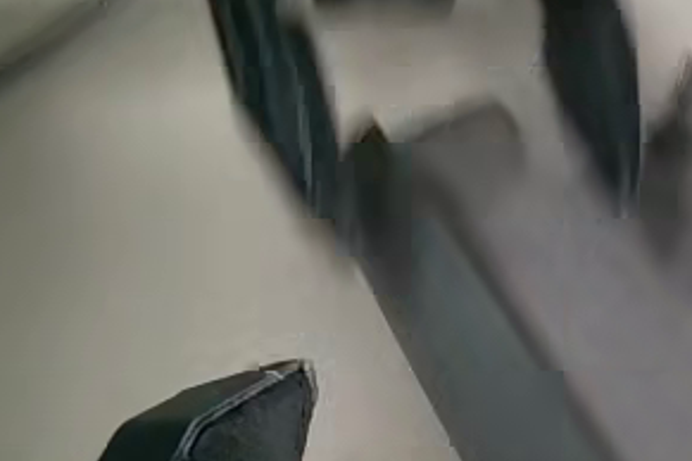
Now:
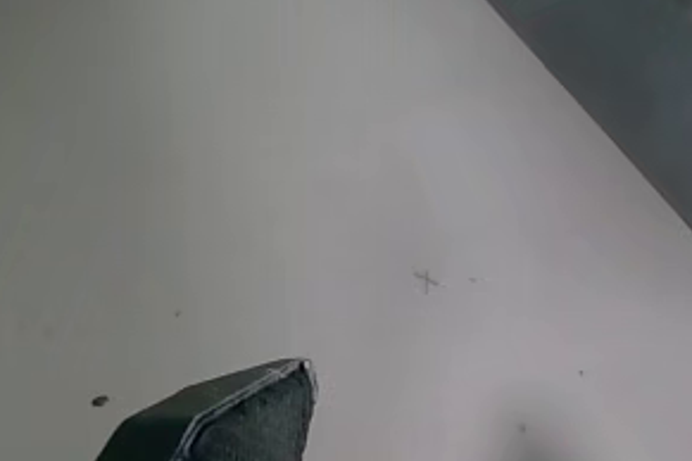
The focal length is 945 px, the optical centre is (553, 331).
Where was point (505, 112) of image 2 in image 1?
[417, 453]
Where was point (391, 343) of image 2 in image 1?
out of view
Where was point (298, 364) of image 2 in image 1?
on the gripper
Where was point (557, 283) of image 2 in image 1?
out of view
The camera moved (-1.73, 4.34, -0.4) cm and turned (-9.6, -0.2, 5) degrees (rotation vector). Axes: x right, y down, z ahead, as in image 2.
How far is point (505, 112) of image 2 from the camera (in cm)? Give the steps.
Same point in image 1: (417, 453)
Lens distortion: small
Corrected for the turn = (417, 453) rotated by (9.6, 0.2, -5) degrees = (426, 305)
Disparity in y = 305 - 112 = 193 px
Pixels from centre = 305 - 331 = -26 px
Depth = (focal length × move down - pixels from centre × move ahead) / disparity = (945 × 4.34 - (-26) × (-0.4)) / 193 = (4101.3 - 10.4) / 193 = 4090.9 / 193 = 21.2 cm
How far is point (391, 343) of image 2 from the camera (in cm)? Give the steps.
Same point in image 1: out of view, so can't triangulate
Depth by eye ≈ 17.0 cm
